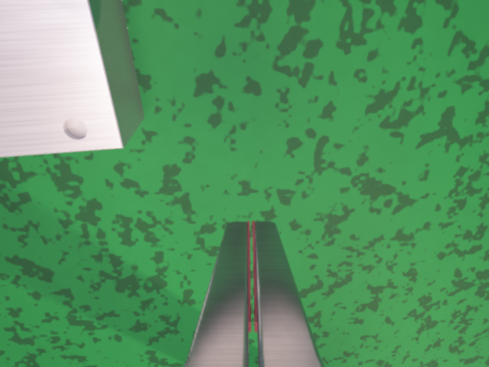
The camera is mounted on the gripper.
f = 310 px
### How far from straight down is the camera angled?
28 degrees

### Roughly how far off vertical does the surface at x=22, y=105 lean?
90 degrees

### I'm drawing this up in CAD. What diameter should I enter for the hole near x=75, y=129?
0.009 m

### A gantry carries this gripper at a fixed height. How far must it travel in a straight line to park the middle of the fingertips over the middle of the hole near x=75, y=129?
0.069 m

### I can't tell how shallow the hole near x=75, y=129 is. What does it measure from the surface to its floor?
0.004 m

